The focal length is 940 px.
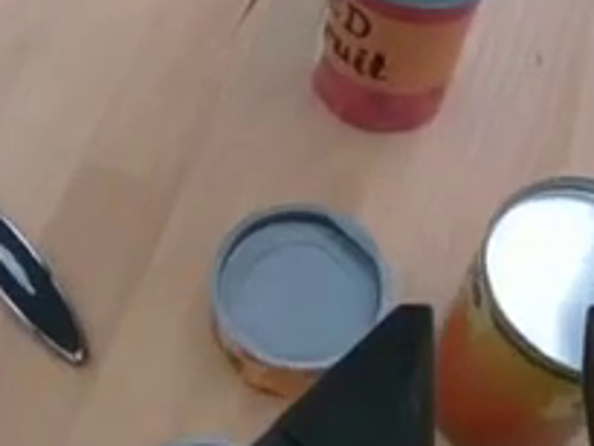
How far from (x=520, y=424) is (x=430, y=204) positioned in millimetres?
120

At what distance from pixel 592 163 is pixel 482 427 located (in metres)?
0.154

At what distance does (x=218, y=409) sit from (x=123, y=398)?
34mm

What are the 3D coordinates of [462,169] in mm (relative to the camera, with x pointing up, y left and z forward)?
(24, -74, 414)

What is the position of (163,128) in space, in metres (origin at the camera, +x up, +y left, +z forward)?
(0.045, 0.062, 0.462)

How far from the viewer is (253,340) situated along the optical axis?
0.335 m

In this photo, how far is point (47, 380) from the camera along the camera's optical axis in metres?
0.397

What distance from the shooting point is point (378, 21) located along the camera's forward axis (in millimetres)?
363

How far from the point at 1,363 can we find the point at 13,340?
1.0 centimetres

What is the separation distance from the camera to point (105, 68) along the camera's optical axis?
476mm

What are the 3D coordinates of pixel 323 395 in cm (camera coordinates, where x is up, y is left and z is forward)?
(-1.4, -0.2, 7.8)

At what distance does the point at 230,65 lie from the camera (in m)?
0.486

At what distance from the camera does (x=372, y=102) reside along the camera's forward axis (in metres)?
0.403

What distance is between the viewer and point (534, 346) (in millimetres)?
272

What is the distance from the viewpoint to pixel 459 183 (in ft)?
1.344

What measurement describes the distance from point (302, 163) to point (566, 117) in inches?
5.10

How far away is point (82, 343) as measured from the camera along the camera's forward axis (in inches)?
15.78

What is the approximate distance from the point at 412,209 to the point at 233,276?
9.4 cm
